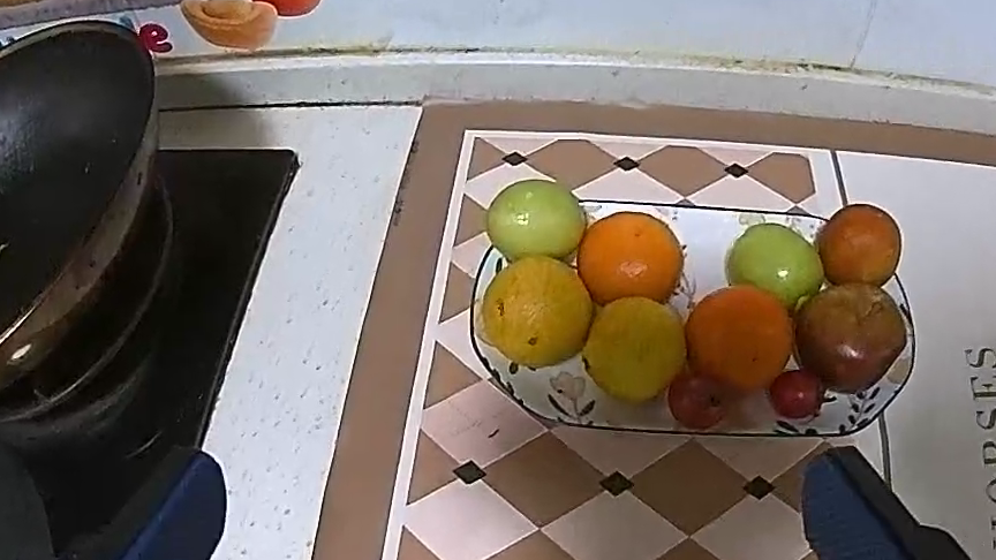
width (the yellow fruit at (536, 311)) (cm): 6.1
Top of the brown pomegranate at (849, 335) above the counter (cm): 6.5
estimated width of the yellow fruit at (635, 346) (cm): 5.2
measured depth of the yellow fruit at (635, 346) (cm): 36.2
